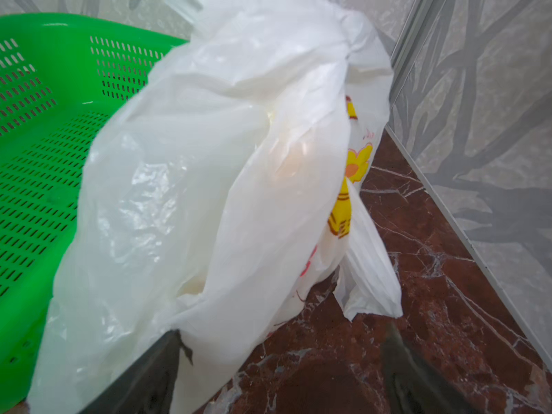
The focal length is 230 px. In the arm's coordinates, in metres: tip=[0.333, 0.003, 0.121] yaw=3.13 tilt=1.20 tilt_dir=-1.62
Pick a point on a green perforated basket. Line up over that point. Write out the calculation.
Green perforated basket: at (48, 72)
Going straight down, the gripper lands at: (265, 381)
Gap right in the picture ≈ -0.293 m
Gap up in the picture ≈ 0.287 m
Picture right, in the arm's axes = (cos(yaw), sin(yaw)) = (cos(3.13), sin(3.13)) = (-1.000, 0.012)
Picture up, in the arm's axes = (-sin(yaw), cos(yaw)) = (-0.012, -1.000)
Move = gap right × picture right + gap up × picture up = -0.293 × (-1.000, 0.012) + 0.287 × (-0.012, -1.000) = (0.290, -0.291) m
Target = tip + move = (0.333, 0.003) + (0.290, -0.291) = (0.623, -0.288) m
Distance to move = √(0.290² + (-0.291)²) = 0.411 m
Already lined up (within 0.02 m)? 0.411 ≥ 0.02, so no
